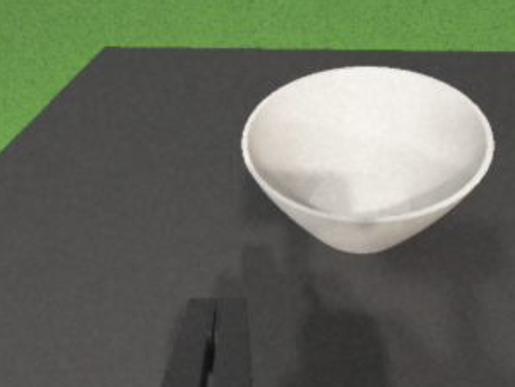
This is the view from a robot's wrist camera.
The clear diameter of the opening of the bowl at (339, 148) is 136 mm.
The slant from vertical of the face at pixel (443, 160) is 26°.
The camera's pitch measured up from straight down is 44°.
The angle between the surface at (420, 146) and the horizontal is 63°.
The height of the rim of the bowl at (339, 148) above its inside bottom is 69 mm.
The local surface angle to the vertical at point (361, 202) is 90°.
